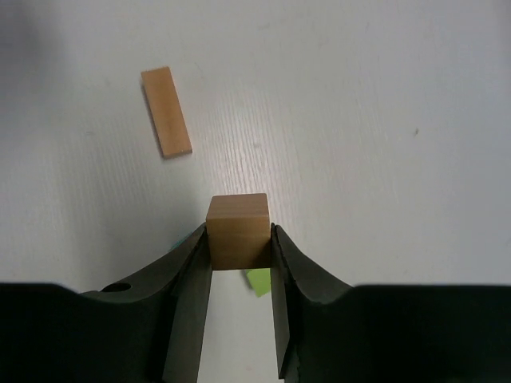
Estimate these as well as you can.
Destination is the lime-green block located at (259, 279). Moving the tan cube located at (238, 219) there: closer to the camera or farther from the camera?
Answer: farther
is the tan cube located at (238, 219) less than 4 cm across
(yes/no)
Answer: yes
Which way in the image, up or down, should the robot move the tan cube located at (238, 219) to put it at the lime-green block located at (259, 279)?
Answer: down
